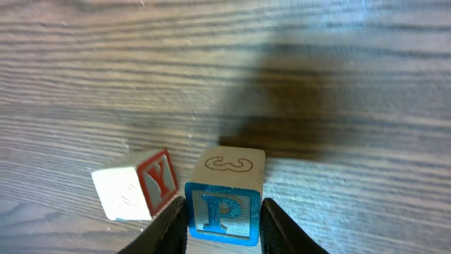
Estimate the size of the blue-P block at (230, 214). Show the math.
Real size ≈ 2.8 cm
Edge pixels: (189, 210), (259, 218)
Size in the image = √((259 - 189)² + (218 - 210)²) = 70 px
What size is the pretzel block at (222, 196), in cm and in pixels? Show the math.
Real size ≈ 4.3 cm
Edge pixels: (219, 240), (227, 147)
Size in the image = √((227 - 219)² + (240 - 147)²) = 93 px
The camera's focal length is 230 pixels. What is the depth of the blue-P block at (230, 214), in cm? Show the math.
Depth = focal length · real size / size in the image = 230 · 2.8 / 70 = 9.2 cm
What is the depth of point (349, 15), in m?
0.093
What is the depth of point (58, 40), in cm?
14.5
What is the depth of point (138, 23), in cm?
12.4
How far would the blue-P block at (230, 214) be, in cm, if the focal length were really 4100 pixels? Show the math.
Depth = focal length · real size / size in the image = 4100 · 2.8 / 70 = 164.0 cm
